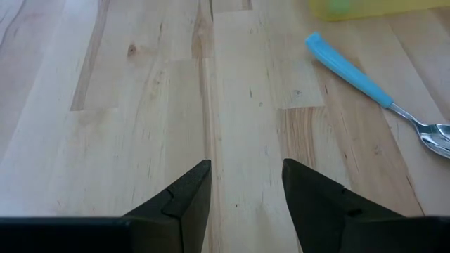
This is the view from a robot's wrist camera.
**Question:** After a quarter turn to the left, which edge would the light-blue stick-like handle be closer to, the bottom or top?
**Answer:** top

**Question:** If the light-blue stick-like handle were moved to the opposite side of the gripper, would it then be to the right of the gripper from the camera's view?
**Answer:** no

